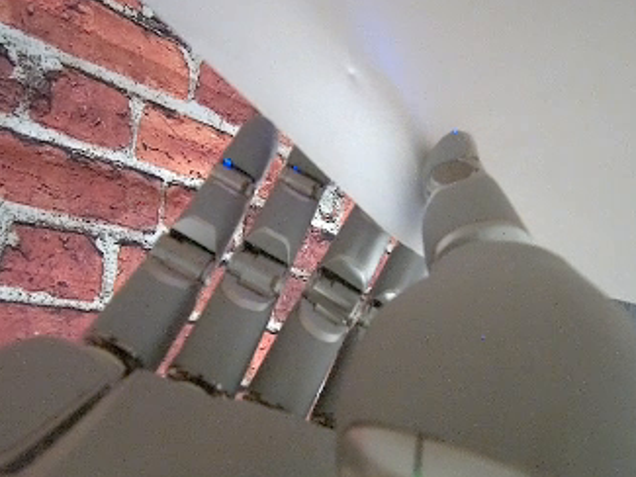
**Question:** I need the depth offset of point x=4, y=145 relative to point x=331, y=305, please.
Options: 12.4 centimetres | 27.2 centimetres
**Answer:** 27.2 centimetres

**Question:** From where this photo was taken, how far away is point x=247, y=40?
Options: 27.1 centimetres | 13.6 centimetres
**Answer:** 13.6 centimetres

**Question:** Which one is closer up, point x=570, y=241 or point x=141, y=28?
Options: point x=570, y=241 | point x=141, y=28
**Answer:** point x=570, y=241

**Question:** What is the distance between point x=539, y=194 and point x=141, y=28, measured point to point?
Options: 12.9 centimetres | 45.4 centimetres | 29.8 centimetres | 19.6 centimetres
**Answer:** 45.4 centimetres

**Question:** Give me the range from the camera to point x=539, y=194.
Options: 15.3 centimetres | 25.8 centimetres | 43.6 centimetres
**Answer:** 15.3 centimetres

